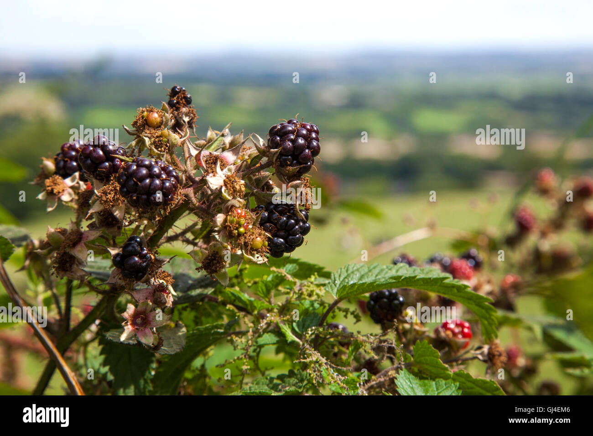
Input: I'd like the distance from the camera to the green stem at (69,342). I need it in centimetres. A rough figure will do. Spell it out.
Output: twenty-two centimetres
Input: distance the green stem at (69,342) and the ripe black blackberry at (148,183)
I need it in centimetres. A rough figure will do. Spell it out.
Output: seven centimetres
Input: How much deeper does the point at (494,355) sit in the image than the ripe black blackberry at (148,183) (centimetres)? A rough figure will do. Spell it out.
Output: six centimetres
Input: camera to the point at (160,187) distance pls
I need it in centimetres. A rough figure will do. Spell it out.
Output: nineteen centimetres
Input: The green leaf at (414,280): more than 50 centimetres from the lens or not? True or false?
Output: false
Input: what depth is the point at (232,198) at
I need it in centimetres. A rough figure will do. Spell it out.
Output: twenty centimetres
